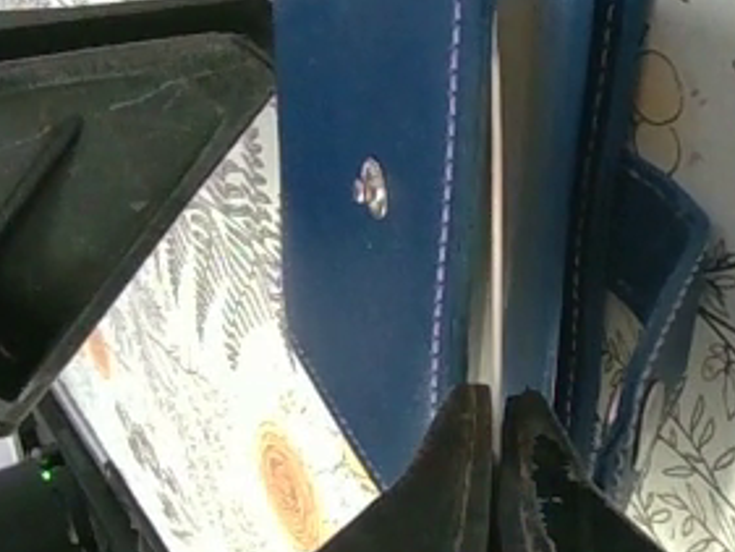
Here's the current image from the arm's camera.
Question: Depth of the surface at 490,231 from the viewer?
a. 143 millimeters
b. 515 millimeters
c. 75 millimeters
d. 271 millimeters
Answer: a. 143 millimeters

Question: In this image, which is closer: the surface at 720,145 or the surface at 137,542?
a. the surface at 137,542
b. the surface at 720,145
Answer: b. the surface at 720,145

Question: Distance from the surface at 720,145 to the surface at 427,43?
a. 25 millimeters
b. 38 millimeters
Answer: b. 38 millimeters

